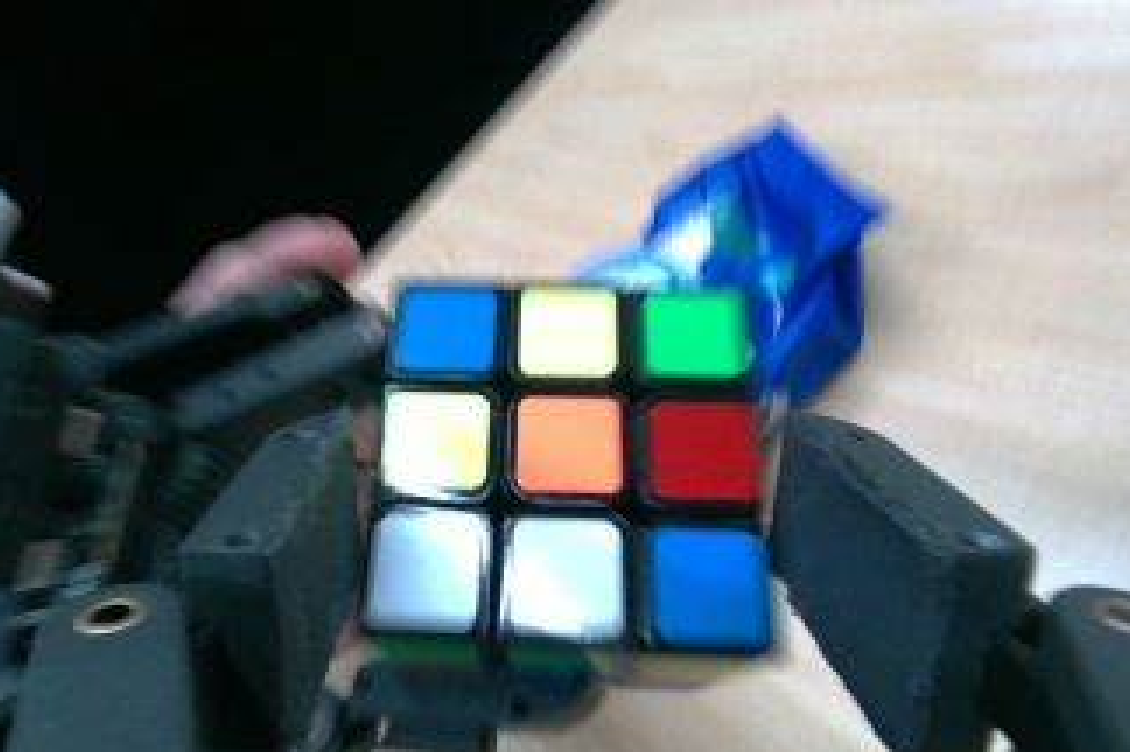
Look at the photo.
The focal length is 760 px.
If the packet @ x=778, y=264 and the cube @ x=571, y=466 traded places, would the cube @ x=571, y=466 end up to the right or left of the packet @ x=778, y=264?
right
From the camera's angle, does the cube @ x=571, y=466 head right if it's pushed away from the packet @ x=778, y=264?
no
